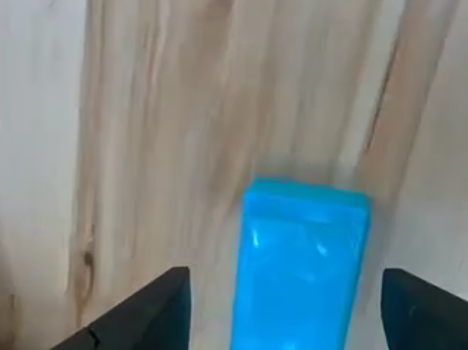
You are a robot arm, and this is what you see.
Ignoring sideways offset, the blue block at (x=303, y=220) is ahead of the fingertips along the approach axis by 0.033 m.
